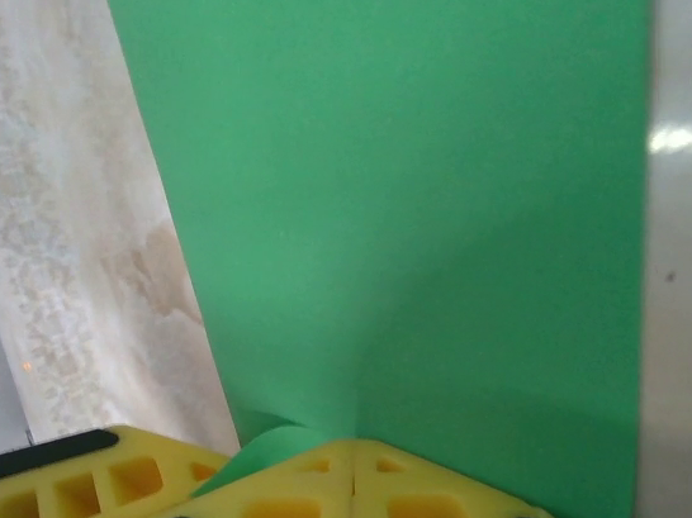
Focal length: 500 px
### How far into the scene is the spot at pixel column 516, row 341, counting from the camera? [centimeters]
6.1 centimeters

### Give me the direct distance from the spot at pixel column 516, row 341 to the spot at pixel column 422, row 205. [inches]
0.8 inches

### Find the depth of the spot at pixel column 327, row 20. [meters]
0.070 meters

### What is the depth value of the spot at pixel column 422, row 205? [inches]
2.6 inches

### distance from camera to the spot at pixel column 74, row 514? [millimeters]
99 millimeters

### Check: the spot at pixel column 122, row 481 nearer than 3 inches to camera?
No

